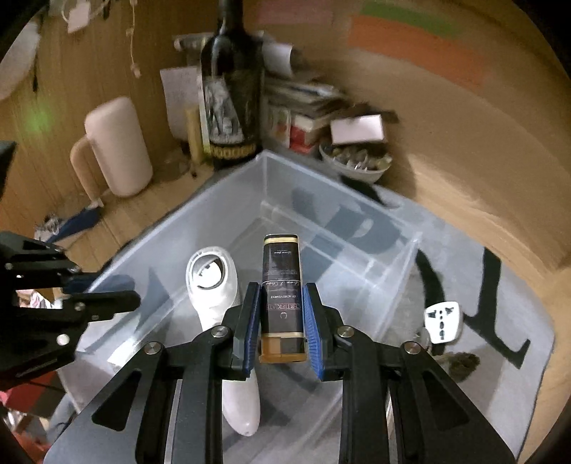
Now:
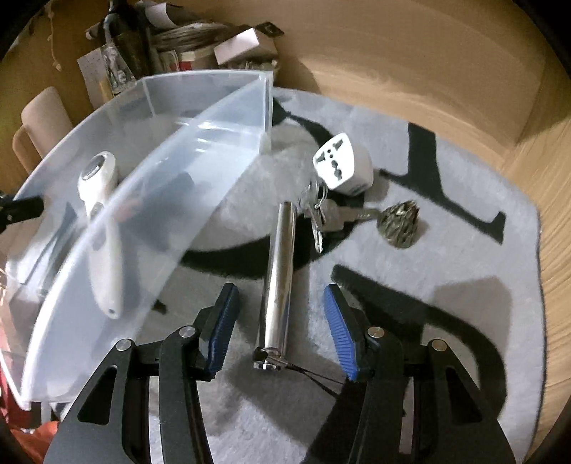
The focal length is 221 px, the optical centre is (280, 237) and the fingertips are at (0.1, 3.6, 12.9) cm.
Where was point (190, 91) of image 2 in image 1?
[316, 193]
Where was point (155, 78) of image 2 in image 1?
[280, 162]
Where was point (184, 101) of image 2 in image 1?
[305, 198]
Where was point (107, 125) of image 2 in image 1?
[214, 208]
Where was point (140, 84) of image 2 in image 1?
[260, 162]
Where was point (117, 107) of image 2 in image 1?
[229, 188]
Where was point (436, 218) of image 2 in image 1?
[484, 354]
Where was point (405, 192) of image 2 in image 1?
[471, 333]
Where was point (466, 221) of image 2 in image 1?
[502, 353]
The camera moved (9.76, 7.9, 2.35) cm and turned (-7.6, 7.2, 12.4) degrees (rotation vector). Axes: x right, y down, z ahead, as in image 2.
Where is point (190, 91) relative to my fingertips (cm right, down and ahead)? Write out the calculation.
Same point in image 1: (316, 193)
Lens distortion: too large to triangulate
Depth ≈ 16.9 cm
Right of the camera ≈ -8.8 cm
Down from the camera ≈ -14.2 cm
From the fingertips = (right, down, depth) - fingertips = (-8.8, -14.2, 16.9) - (0.1, 3.6, 12.9) = (-8.9, -17.8, 4.0) cm
Is that point where the fingertips would close? no
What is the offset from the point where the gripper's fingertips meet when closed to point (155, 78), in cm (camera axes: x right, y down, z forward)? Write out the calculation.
Same point in image 1: (280, 162)
Lens distortion: too large to triangulate
Depth ≈ 16.1 cm
Right of the camera ≈ -13.3 cm
Down from the camera ≈ -16.9 cm
From the fingertips = (right, down, depth) - fingertips = (-13.3, -16.9, 16.1) - (0.1, 3.6, 12.9) = (-13.4, -20.5, 3.2) cm
Is that point where the fingertips would close? no
